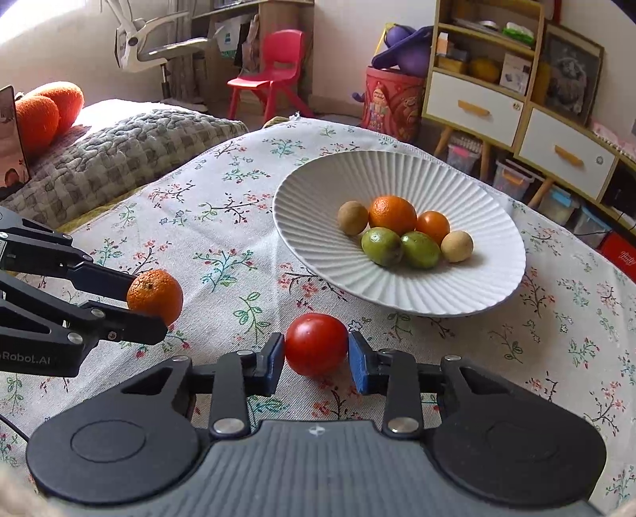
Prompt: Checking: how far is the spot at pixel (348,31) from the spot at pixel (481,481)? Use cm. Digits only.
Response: 167.9

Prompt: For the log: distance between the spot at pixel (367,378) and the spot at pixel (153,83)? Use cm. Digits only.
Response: 199.3

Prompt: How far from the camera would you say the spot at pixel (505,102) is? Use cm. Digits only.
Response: 73.5

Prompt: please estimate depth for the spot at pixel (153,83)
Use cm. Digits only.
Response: 134.2

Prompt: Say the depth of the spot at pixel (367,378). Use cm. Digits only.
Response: 9.3

